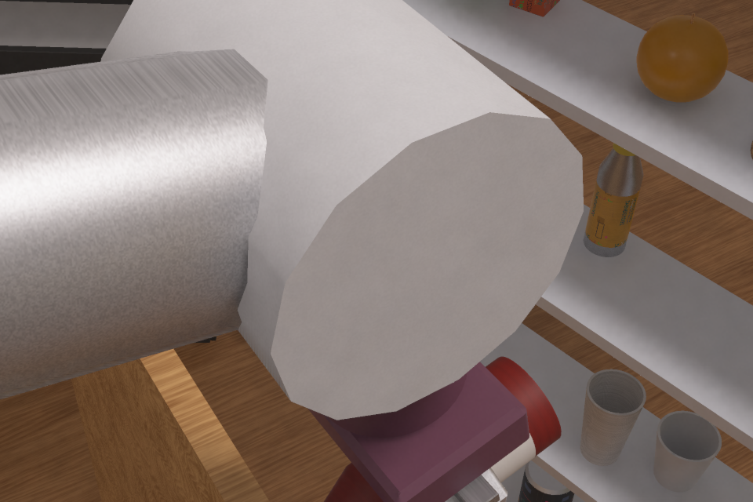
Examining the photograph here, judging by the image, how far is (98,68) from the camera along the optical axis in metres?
0.275

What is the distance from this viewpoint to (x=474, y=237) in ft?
0.974

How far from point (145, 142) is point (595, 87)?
33.03 inches

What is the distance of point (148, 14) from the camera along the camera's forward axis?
0.319 m

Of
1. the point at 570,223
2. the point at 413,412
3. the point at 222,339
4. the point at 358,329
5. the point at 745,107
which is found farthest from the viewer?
the point at 222,339

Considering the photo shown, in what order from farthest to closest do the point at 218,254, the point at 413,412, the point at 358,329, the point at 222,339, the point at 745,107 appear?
the point at 222,339 > the point at 745,107 > the point at 413,412 > the point at 358,329 > the point at 218,254

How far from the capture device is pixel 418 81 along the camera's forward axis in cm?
27.7

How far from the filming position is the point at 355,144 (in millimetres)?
264

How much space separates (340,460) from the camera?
166.3cm

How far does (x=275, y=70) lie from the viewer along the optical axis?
0.287 meters

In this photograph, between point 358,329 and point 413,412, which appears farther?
point 413,412

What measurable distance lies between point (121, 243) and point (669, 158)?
78.9 cm

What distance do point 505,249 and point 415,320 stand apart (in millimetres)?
33

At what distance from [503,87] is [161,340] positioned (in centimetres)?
11.2

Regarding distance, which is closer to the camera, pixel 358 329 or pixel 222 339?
pixel 358 329

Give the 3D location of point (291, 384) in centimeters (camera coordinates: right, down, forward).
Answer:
(-2.3, 3.6, 29.0)

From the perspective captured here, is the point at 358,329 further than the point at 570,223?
No

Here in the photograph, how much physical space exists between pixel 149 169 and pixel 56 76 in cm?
3.6

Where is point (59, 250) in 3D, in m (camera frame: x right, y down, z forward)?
(-0.072, 0.000, 0.246)

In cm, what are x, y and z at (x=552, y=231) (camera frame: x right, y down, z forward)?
(5.1, -0.6, 31.7)

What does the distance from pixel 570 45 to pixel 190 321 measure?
0.883 meters

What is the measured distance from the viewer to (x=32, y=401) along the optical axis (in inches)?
68.02

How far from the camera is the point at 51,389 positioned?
174.6cm
